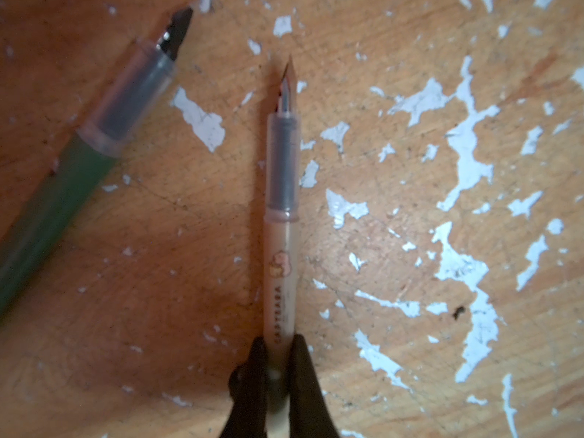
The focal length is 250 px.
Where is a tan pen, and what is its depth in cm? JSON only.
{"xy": [286, 261], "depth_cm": 8.0}
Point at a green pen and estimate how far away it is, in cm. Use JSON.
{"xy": [89, 154], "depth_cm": 6.8}
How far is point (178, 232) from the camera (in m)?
0.085
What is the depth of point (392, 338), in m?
0.103
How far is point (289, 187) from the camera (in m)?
0.078
